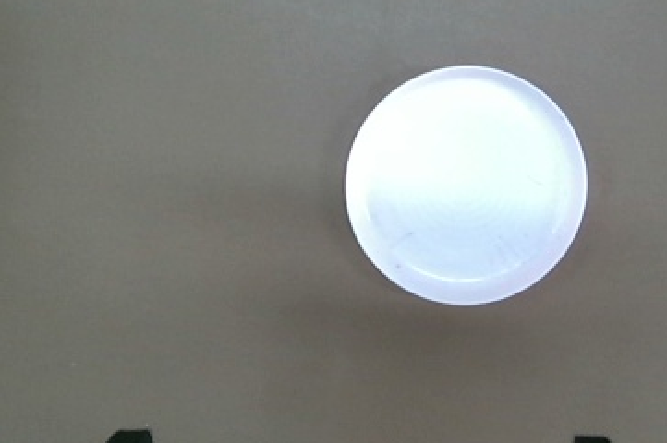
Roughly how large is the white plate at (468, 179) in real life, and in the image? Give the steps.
Real size ≈ 18.3 cm
Edge pixels: (346, 185), (586, 185)
Apparent size = 586 − 346 = 240 px
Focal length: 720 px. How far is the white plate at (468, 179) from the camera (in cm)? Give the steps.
Depth = focal length × real size ÷ apparent size = 720 × 18.3 ÷ 240 = 54.9 cm
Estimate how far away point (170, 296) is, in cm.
57.4
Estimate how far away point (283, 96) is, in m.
0.548
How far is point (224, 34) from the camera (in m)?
0.540
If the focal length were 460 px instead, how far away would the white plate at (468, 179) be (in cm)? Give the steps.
Depth = focal length × real size ÷ apparent size = 460 × 18.3 ÷ 240 = 35.1 cm
